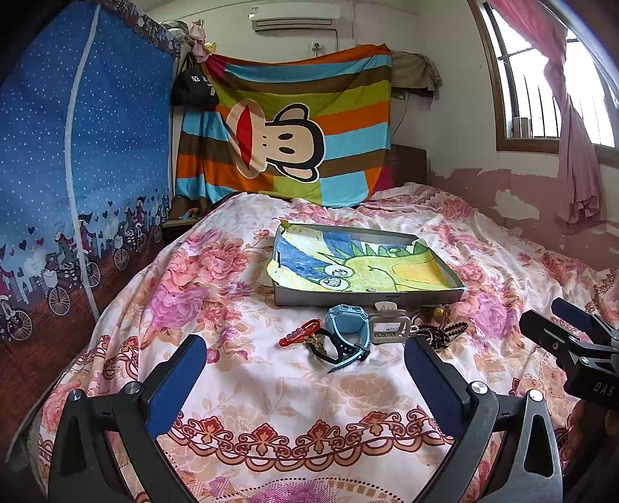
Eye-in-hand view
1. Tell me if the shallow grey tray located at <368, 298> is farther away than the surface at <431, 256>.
Nope.
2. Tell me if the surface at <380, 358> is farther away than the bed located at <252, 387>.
Yep.
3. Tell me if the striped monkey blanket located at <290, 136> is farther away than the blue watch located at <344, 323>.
Yep.
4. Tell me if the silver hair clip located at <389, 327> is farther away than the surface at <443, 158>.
Nope.
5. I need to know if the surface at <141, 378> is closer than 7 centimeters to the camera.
Nope.
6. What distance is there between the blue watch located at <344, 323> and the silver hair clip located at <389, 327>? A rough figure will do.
0.06 meters.
